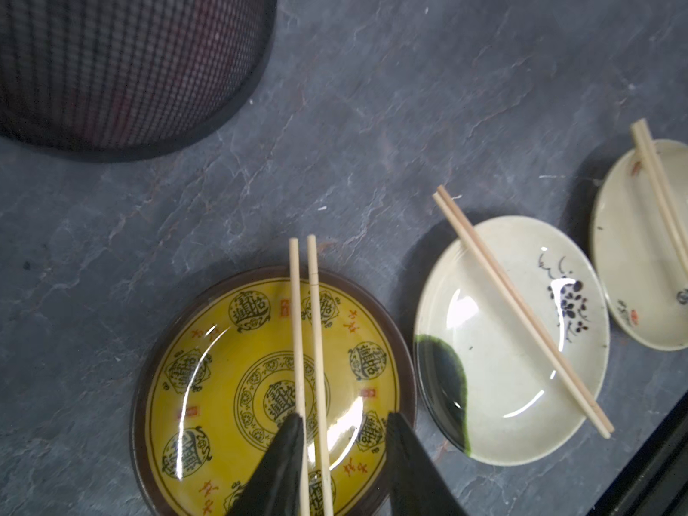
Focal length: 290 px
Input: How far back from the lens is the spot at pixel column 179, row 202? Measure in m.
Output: Estimated at 0.161m.
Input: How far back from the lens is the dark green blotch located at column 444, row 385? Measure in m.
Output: Estimated at 0.186m.
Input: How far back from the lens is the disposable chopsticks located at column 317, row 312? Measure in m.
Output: Estimated at 0.157m.
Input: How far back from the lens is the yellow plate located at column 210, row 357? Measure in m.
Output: Estimated at 0.157m.
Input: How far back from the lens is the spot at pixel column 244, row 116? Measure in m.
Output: Estimated at 0.171m.
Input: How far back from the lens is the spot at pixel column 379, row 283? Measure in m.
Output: Estimated at 0.186m.
